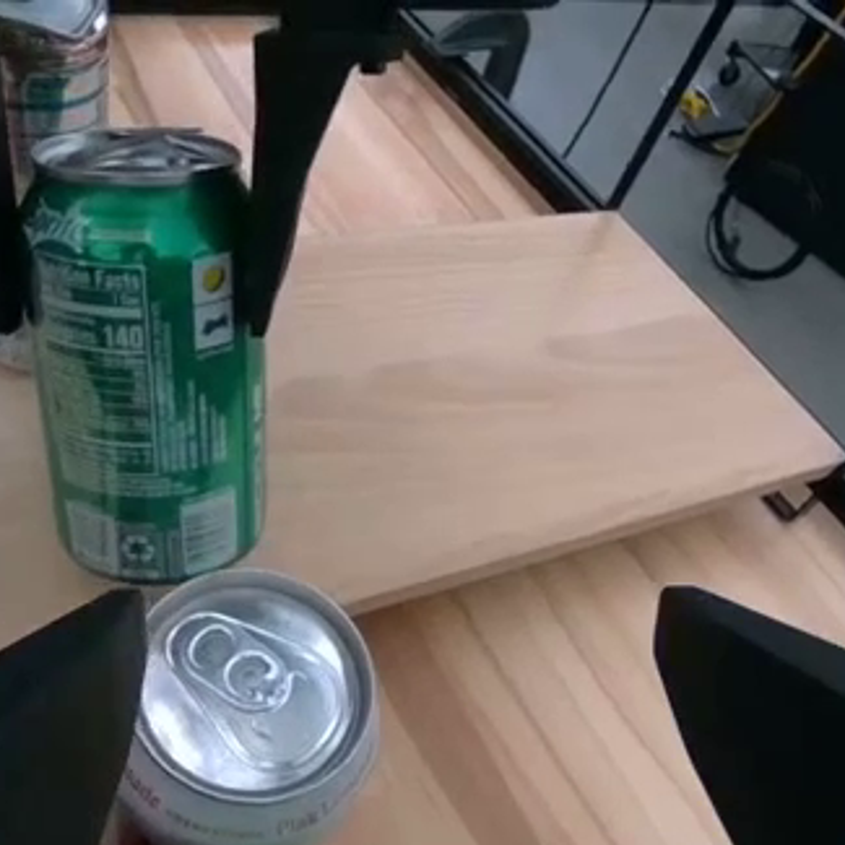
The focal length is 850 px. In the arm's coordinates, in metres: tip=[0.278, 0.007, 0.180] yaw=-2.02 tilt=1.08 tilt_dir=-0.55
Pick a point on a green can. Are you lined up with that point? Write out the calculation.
Green can: at (149, 360)
Where the gripper would land if it went straight down: (303, 838)
Gap right in the picture ≈ -0.048 m
Gap up in the picture ≈ 0.104 m
Picture right, in the arm's axes = (cos(yaw), sin(yaw)) = (cos(-2.02), sin(-2.02)) = (-0.434, -0.901)
Picture up, in the arm's axes = (-sin(yaw), cos(yaw)) = (0.901, -0.434)
Move = gap right × picture right + gap up × picture up = -0.048 × (-0.434, -0.901) + 0.104 × (0.901, -0.434) = (0.115, -0.002) m
Goal = tip + move = (0.278, 0.007) + (0.115, -0.002) = (0.393, 0.005) m
Length of the move = √(0.115² + (-0.002)²) = 0.115 m
Lined up (within 0.02 m)? 0.115 ≥ 0.02, so no
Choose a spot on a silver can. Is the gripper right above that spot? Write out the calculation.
Silver can: at (253, 750)
Where the gripper would land if it went straight down: (303, 838)
Gap right in the picture ≈ -0.012 m
Gap up in the picture ≈ 0.016 m
Picture right, in the arm's axes = (cos(yaw), sin(yaw)) = (cos(-2.02), sin(-2.02)) = (-0.434, -0.901)
Picture up, in the arm's axes = (-sin(yaw), cos(yaw)) = (0.901, -0.434)
Move = gap right × picture right + gap up × picture up = -0.012 × (-0.434, -0.901) + 0.016 × (0.901, -0.434) = (0.020, 0.004) m
Goal = tip + move = (0.278, 0.007) + (0.020, 0.004) = (0.298, 0.011) m
Length of the move = √(0.020² + 0.004²) = 0.02040 m
Lined up (within 0.02 m)? 0.02040 ≥ 0.02, so no
